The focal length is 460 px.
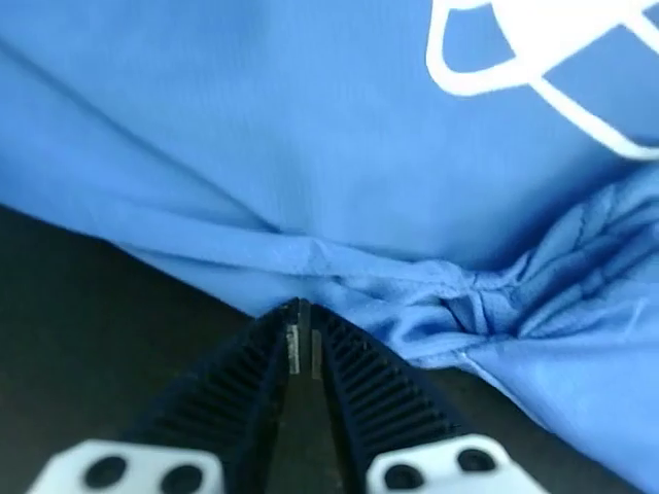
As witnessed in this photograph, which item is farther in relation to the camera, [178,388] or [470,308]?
[470,308]

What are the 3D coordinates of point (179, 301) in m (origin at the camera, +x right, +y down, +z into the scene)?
(-0.049, 0.017, 0.144)

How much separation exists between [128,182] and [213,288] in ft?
0.122

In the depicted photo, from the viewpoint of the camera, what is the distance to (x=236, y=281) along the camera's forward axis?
133 mm

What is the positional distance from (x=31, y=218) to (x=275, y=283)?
0.074 m

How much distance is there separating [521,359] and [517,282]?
0.022m

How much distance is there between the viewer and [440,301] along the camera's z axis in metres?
0.133

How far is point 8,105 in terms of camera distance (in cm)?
11.9

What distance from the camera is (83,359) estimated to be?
154 mm

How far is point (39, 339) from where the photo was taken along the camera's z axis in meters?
0.152

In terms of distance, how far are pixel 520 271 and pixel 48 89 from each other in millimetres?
132

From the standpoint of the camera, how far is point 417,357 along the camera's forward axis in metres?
0.131

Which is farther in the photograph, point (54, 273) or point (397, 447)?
point (54, 273)

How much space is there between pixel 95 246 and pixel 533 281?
12.6 centimetres

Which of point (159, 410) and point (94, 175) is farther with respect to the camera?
point (94, 175)

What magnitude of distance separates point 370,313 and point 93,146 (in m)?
0.087

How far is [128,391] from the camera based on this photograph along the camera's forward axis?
0.517 feet

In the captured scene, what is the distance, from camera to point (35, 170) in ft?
0.408

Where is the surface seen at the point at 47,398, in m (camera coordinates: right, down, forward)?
(-0.102, 0.053, 0.162)

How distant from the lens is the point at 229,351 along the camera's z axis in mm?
104

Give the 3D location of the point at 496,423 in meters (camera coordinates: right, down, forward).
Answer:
(0.052, 0.059, 0.155)
